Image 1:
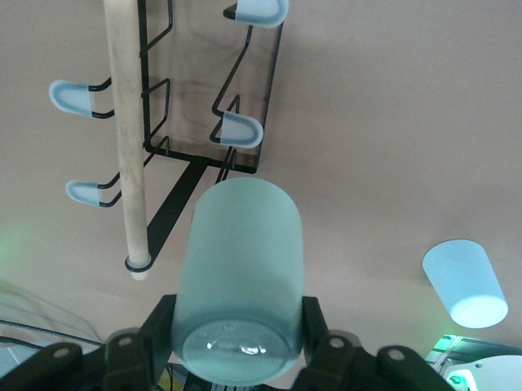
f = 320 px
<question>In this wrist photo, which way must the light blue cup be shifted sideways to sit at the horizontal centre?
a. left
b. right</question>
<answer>a</answer>
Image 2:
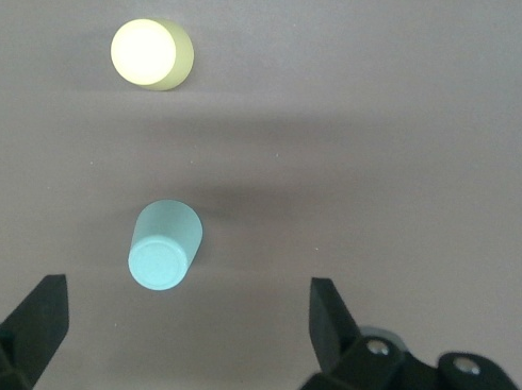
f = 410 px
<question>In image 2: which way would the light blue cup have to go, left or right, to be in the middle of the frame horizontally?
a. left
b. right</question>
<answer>b</answer>
